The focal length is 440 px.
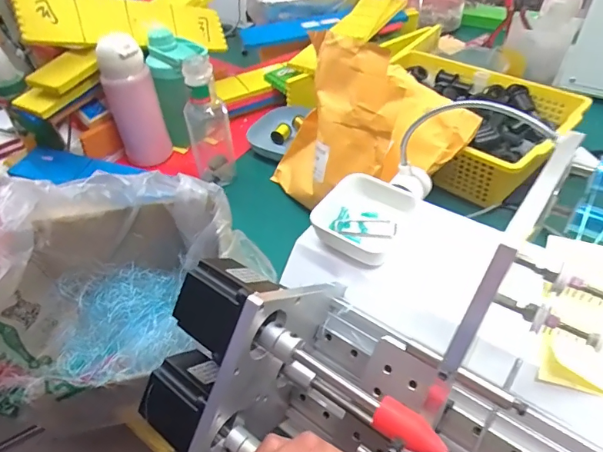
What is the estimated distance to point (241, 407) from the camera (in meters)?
0.318

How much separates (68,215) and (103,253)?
2.29 inches

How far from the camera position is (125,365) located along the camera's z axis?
0.448m

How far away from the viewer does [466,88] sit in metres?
0.736

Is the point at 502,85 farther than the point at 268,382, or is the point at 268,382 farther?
the point at 502,85

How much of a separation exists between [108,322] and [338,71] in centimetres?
39.3

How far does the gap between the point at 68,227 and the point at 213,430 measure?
285mm

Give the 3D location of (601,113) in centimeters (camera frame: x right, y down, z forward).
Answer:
(48.5, -18.3, 75.6)

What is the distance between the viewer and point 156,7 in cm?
73.9

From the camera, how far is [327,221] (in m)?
0.414

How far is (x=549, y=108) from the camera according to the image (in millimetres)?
688

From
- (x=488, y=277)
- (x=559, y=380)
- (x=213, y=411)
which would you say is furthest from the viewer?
(x=559, y=380)

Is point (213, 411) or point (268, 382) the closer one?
point (213, 411)

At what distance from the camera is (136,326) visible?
18.38 inches

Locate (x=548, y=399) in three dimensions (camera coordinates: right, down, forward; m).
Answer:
(0.170, 0.121, 0.320)

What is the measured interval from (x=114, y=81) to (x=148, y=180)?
29.0 centimetres

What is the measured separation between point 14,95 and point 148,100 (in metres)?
0.202

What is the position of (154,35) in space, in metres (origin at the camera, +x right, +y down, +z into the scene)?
(-0.232, -0.300, 0.678)

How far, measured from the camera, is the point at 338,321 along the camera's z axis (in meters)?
0.377

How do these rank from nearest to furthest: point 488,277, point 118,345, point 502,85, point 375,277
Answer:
point 488,277 → point 375,277 → point 118,345 → point 502,85

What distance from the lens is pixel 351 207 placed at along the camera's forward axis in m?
0.429

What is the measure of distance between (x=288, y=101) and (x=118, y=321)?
20.00 inches

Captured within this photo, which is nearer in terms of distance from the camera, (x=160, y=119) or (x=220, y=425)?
(x=220, y=425)
